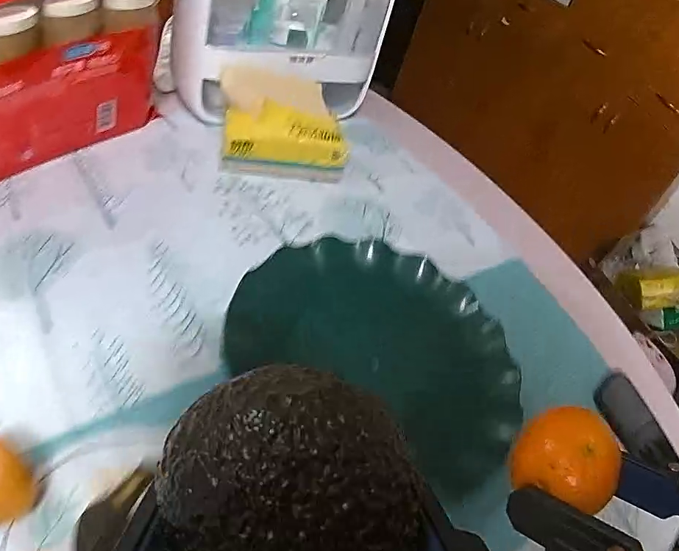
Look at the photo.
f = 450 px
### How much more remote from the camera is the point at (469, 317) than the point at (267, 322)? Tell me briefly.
Roughly 57 mm farther from the camera.

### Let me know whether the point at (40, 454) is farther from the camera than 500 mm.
No.

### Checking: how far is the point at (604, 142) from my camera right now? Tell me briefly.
Approximately 1518 mm.

